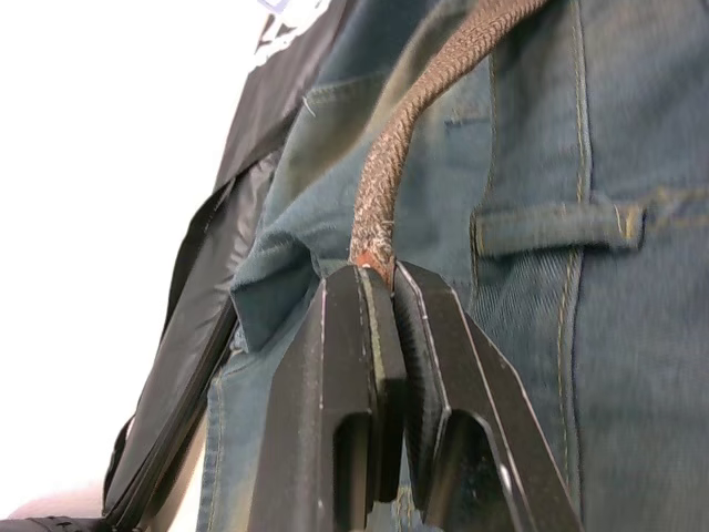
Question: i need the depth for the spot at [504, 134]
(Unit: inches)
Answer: approximately 5.9 in

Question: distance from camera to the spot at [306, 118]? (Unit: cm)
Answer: approximately 20.7 cm

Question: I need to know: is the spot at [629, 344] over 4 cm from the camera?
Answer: yes

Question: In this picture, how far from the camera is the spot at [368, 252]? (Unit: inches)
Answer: approximately 3.7 in

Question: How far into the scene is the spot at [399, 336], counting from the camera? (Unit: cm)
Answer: approximately 7.3 cm

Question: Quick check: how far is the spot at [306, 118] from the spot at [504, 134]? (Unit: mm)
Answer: approximately 97 mm

